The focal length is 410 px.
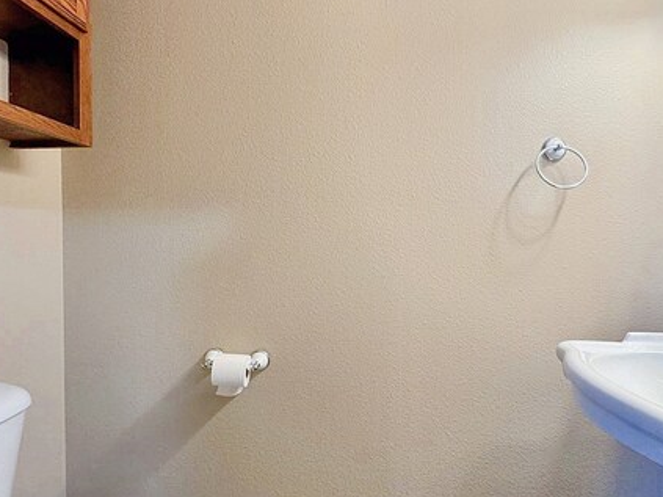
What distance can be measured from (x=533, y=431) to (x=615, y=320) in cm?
43

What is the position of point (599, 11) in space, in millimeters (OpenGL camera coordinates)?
(809, 715, -1249)

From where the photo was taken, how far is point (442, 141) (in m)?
1.29

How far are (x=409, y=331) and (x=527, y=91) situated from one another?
0.82 meters

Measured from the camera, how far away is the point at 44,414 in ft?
4.41

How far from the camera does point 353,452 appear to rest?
134cm

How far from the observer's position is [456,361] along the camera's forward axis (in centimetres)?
130

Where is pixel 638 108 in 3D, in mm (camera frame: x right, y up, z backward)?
(932, 423, -1253)

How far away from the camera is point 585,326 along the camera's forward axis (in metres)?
1.27

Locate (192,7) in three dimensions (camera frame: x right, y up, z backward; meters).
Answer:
(-0.45, 0.78, -1.33)

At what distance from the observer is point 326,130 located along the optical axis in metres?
1.31

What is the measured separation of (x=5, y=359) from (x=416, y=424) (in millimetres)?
1255

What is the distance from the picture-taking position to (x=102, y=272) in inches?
54.6

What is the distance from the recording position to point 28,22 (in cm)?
112

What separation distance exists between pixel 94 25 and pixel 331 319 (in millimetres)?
1244

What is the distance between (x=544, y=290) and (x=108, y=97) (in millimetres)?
1536

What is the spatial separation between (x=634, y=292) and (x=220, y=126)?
1.40m

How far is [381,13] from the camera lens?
1.29 m
